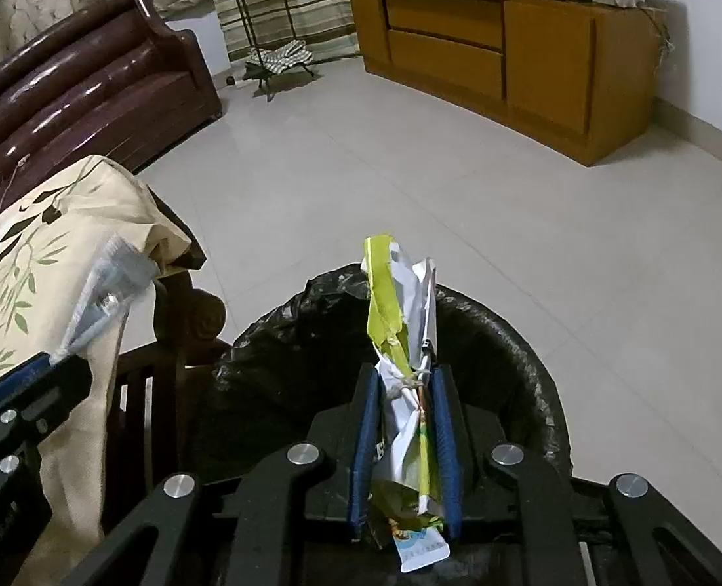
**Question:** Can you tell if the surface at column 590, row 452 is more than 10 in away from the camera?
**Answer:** Yes.

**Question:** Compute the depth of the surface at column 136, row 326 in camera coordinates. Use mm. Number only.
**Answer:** 993

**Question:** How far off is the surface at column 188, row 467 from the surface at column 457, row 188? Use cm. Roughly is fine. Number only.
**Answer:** 105

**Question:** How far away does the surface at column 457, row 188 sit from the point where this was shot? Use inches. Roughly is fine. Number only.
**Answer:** 44

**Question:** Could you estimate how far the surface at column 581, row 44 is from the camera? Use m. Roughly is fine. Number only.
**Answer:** 0.81

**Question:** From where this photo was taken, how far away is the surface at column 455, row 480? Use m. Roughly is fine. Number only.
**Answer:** 0.07

